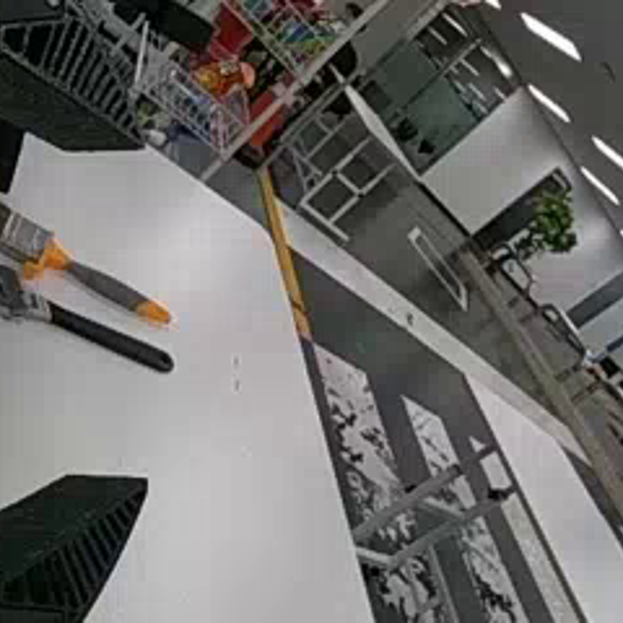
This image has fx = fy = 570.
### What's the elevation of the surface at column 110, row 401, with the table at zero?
0.0cm

